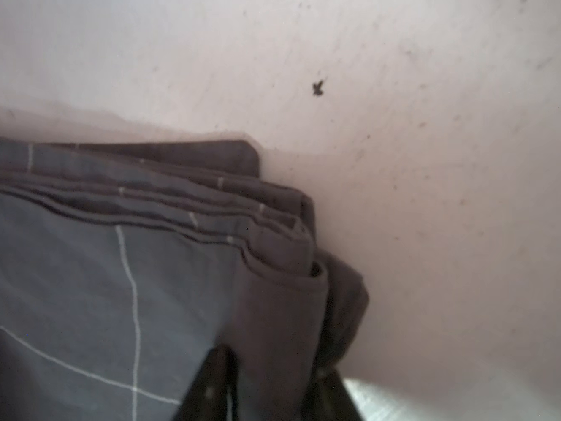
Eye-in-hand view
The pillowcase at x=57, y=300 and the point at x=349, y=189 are eleven centimetres apart.
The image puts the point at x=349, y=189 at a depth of eight centimetres.
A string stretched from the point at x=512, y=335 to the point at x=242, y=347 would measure seven centimetres.
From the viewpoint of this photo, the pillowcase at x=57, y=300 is ten centimetres away.
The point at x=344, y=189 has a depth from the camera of eight centimetres.
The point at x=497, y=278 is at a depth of eight centimetres.
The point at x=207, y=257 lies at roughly eight centimetres from the camera.
